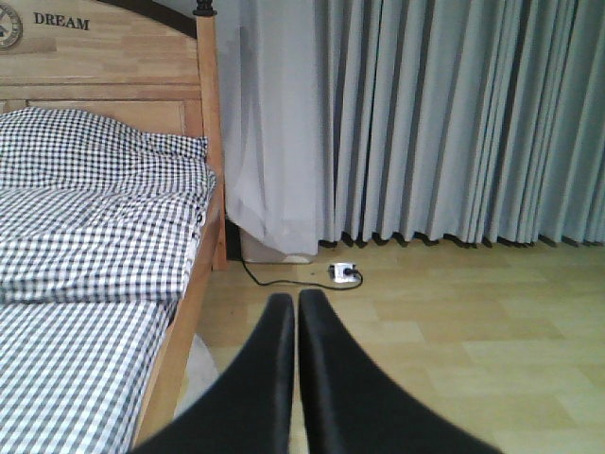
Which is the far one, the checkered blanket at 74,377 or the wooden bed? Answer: the wooden bed
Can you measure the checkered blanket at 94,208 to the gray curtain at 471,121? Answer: 1628 millimetres
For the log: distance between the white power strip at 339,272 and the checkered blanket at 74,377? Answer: 1354 millimetres
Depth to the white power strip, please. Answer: 1992 millimetres
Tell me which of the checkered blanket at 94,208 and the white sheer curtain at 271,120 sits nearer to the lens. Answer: the checkered blanket
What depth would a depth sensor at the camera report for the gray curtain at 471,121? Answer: 2094 millimetres
